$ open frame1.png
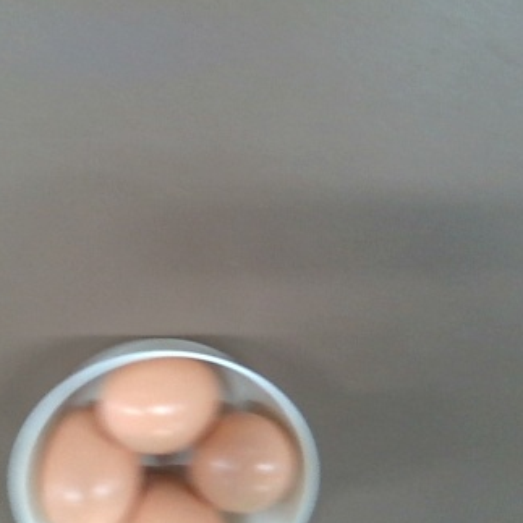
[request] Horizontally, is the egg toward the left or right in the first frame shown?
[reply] left
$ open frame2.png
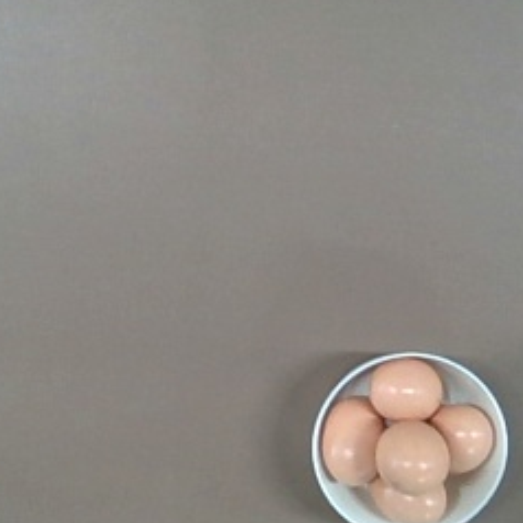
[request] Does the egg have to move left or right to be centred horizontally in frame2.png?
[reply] left
